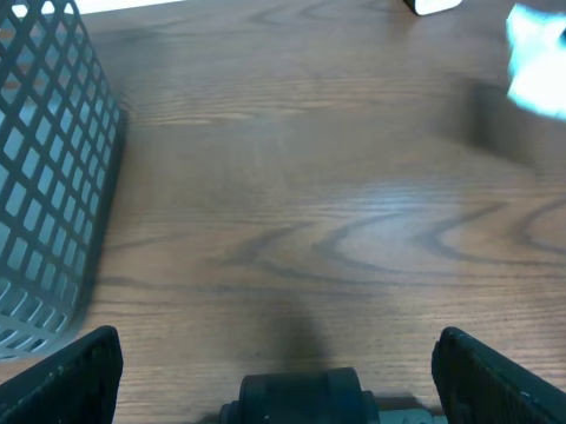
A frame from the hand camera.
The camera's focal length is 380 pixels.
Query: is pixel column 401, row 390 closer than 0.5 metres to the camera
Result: Yes.
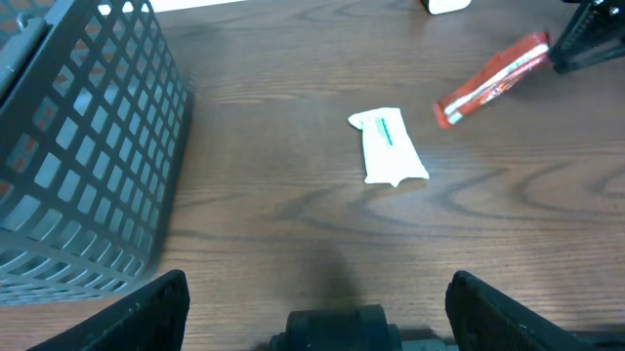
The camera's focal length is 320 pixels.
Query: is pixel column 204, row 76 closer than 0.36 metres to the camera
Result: No.
